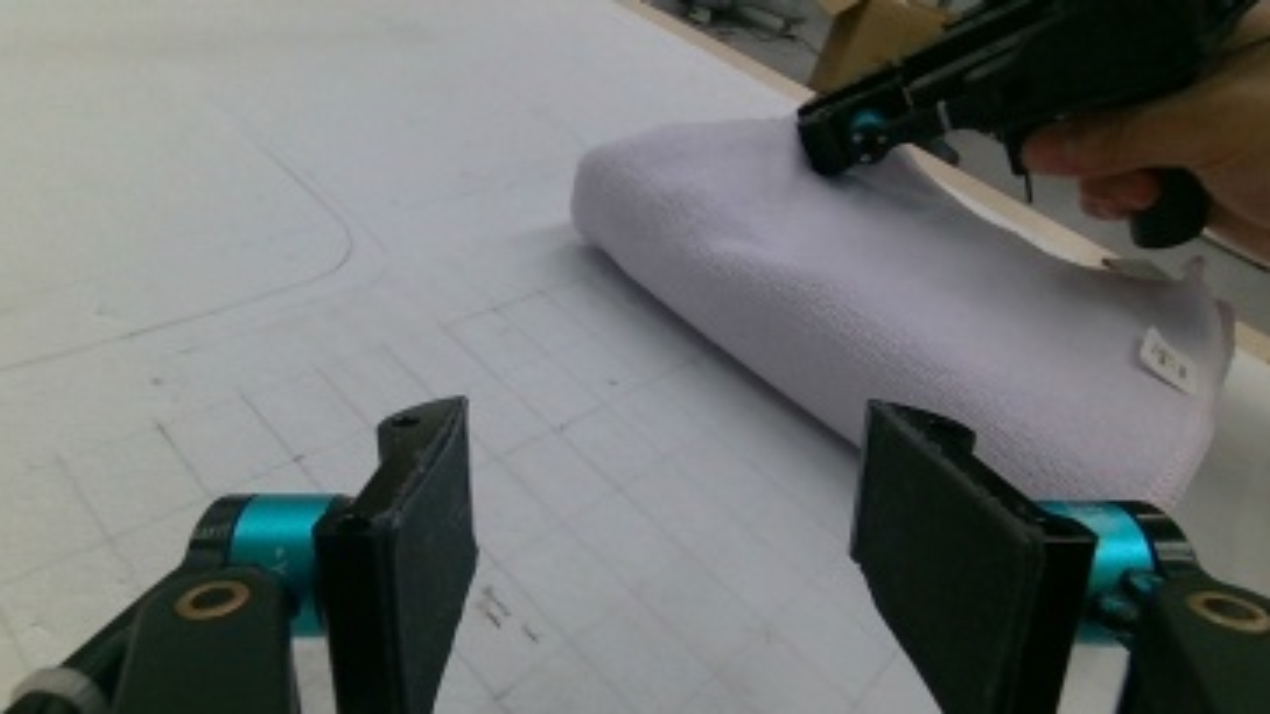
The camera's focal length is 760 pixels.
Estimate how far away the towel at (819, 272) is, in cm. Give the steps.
True span ≈ 20.4 cm
Endpoints: (576, 181), (1215, 421)
Span in the image = √((1215 - 576)² + (421 - 181)²) = 683 px
Distance from the camera = focal length · true span / span in the image = 760 · 20.4 / 683 = 22.7 cm
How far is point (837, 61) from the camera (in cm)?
260.3
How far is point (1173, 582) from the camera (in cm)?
6.7
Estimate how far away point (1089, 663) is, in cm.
18.8
